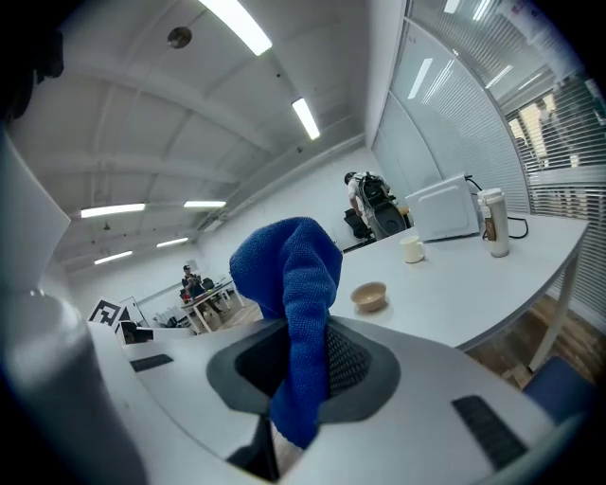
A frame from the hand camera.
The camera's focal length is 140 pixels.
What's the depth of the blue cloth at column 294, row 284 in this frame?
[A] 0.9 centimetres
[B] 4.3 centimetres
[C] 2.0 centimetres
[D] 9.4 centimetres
D
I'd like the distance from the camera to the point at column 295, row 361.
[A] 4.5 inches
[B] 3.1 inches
B
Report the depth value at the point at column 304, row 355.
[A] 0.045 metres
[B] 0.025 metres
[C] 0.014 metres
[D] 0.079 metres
D
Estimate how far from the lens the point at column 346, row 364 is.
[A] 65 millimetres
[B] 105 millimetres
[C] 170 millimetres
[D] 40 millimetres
A
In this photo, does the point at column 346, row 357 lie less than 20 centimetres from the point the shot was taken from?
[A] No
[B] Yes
B
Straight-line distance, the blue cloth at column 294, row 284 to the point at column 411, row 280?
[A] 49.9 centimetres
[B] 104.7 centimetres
A
